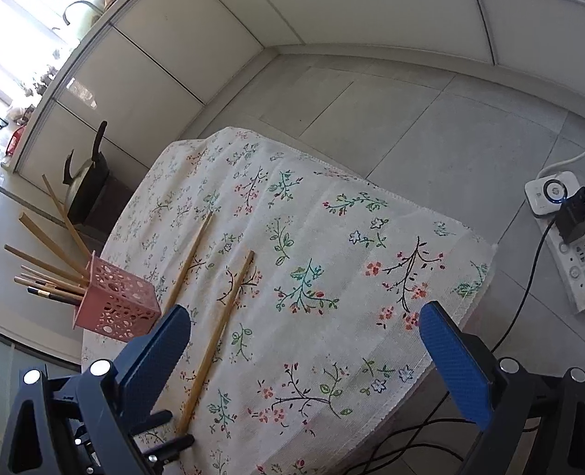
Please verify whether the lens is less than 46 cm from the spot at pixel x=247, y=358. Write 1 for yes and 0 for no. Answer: 1
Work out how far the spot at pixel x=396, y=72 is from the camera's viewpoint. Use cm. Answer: Looks like 65.5 cm.
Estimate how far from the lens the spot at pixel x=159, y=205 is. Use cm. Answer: It's about 45.5 cm away.
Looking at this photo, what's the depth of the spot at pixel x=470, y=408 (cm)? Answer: About 6.1 cm.
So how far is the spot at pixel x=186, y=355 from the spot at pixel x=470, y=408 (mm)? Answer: I get 266 mm.
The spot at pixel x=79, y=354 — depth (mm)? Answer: 525 mm, roughly.
